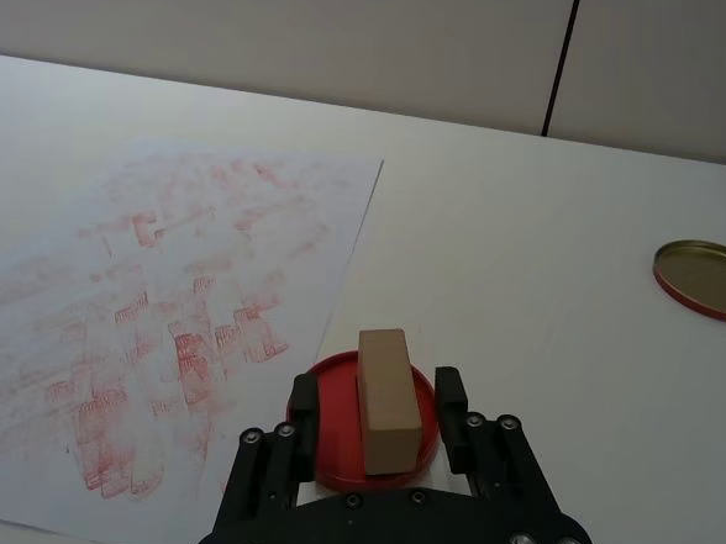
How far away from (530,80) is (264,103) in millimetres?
245

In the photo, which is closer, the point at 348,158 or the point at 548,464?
the point at 548,464

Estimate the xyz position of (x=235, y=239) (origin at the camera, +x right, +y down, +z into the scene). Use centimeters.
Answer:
(-8.0, -2.0, 30.5)

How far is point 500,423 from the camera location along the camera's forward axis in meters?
0.149

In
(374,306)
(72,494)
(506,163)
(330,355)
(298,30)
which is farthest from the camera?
(298,30)

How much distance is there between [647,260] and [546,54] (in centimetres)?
19.1

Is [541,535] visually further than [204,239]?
No

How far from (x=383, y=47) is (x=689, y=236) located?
283mm

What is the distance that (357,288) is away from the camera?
27.3 cm

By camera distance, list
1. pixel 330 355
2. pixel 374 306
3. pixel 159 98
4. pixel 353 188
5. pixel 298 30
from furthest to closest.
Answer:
pixel 159 98
pixel 298 30
pixel 353 188
pixel 374 306
pixel 330 355

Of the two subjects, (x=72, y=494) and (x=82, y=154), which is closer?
(x=72, y=494)

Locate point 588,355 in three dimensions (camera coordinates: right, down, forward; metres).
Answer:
(0.110, 0.041, 0.237)

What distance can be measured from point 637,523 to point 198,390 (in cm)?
18.4

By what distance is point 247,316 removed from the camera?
256mm

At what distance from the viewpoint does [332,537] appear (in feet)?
0.331

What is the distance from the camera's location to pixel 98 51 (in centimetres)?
53.0

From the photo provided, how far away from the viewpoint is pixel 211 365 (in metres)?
0.231

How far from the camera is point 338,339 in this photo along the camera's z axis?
0.802 ft

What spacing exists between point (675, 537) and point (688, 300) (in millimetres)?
133

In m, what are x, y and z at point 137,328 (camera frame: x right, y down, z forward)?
(-0.115, 0.029, 0.248)

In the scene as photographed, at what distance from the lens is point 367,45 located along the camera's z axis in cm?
42.5

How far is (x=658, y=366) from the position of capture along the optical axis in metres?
0.232

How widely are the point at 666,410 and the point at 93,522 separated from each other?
237mm
